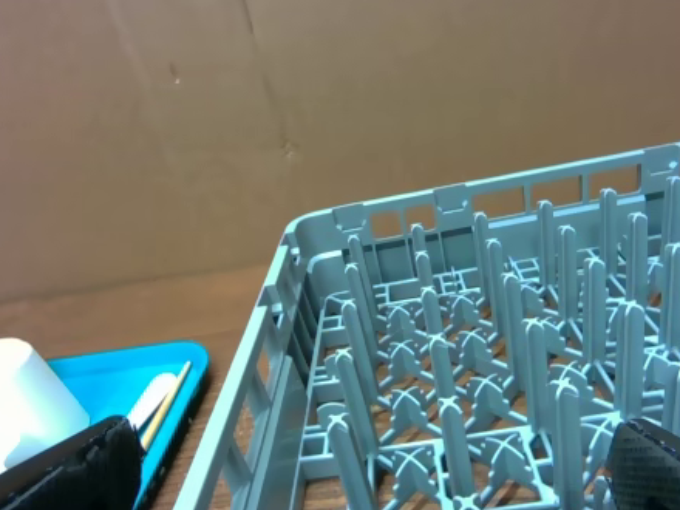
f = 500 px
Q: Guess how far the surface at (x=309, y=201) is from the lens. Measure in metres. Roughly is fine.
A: ~0.62 metres
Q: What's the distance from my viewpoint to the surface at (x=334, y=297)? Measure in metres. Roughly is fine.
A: ~0.49 metres
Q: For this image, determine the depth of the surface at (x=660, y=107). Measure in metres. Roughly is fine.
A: ~0.52 metres
